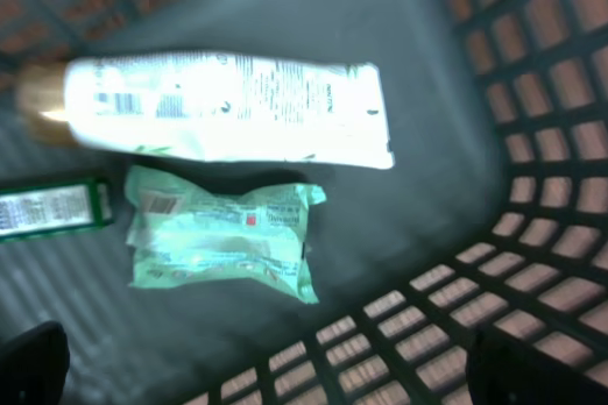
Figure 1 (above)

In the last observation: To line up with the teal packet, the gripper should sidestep left.
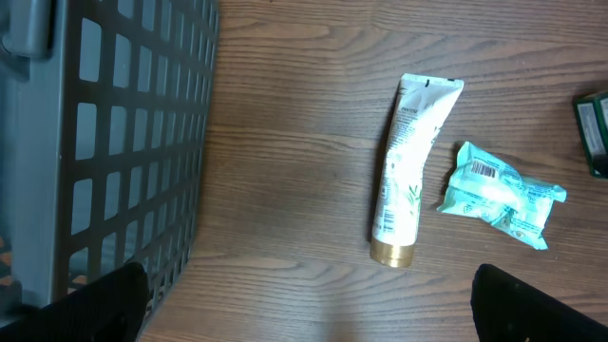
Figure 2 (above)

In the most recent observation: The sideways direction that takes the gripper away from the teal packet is left.
